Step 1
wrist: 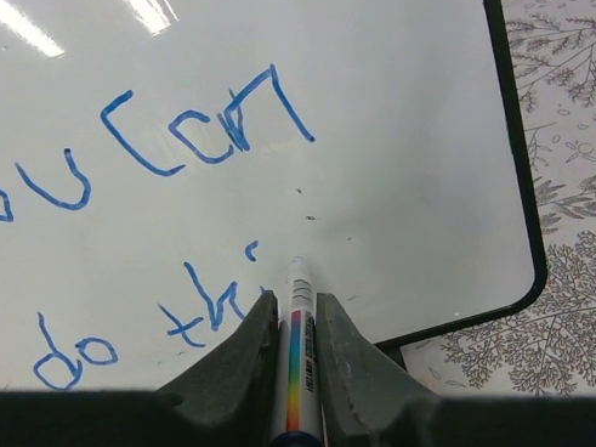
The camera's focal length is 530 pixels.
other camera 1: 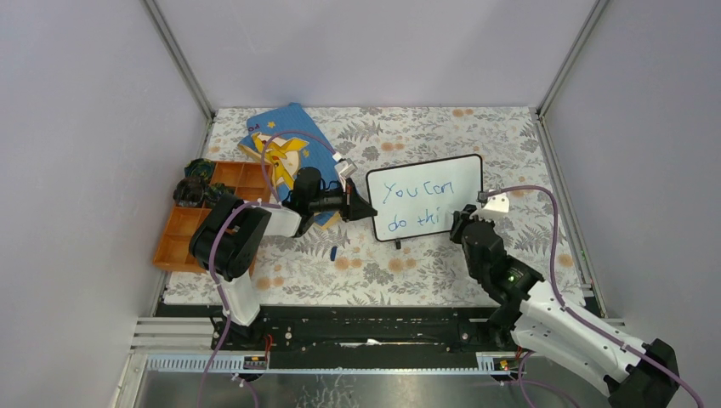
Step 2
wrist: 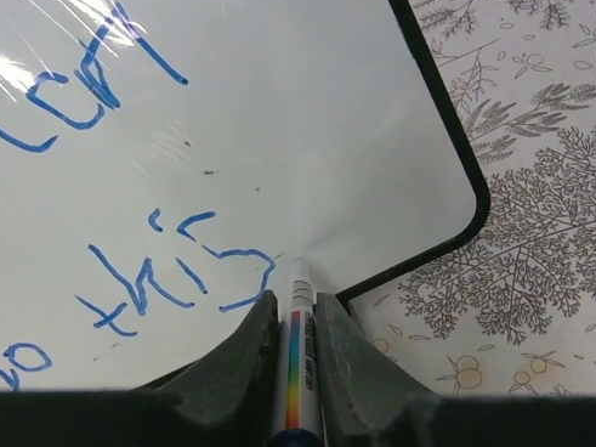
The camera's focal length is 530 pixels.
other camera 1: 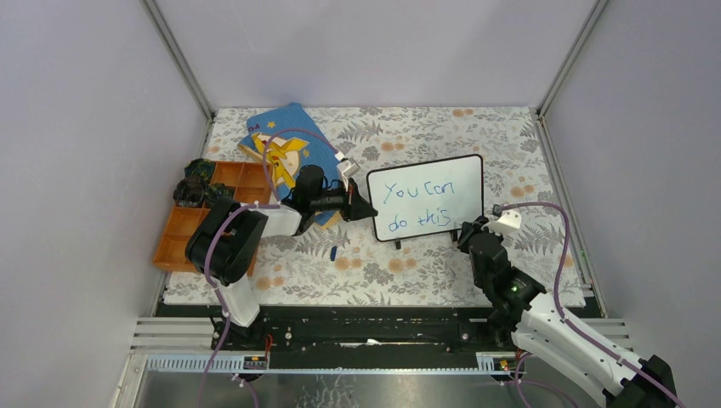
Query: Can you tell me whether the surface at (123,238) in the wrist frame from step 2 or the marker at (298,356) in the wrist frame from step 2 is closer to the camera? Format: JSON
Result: {"value": "marker at (298,356) in the wrist frame from step 2"}
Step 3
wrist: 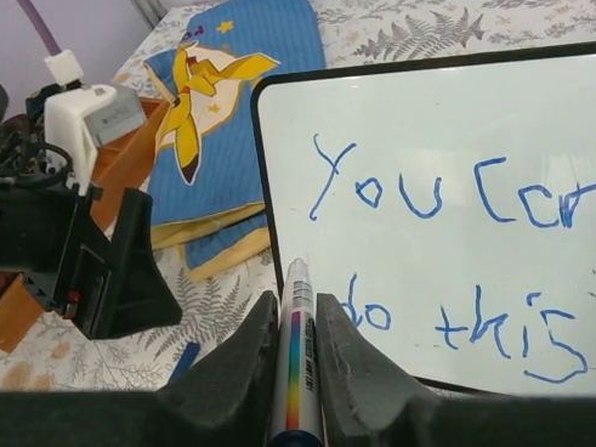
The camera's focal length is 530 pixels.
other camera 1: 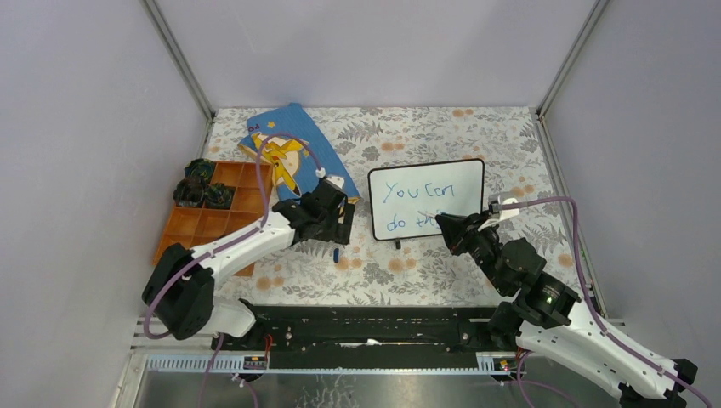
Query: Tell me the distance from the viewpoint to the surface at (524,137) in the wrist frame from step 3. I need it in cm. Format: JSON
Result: {"value_cm": 27.1}
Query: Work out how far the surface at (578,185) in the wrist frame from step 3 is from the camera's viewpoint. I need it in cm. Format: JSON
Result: {"value_cm": 26.5}
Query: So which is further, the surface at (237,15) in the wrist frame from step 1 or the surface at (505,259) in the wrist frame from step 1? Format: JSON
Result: {"value": "surface at (505,259) in the wrist frame from step 1"}
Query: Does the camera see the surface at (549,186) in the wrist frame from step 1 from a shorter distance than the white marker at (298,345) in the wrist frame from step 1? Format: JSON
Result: {"value": false}
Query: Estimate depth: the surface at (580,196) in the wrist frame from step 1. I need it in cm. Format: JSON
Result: {"value_cm": 30.6}
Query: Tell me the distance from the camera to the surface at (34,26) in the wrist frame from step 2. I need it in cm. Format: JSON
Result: {"value_cm": 17.5}
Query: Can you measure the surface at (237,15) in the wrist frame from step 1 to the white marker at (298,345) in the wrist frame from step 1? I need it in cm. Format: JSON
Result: {"value_cm": 12.8}
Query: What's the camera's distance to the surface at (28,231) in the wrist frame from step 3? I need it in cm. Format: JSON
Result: {"value_cm": 32.0}
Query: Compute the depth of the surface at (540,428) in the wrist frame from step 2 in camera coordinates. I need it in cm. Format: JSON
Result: {"value_cm": 3.2}
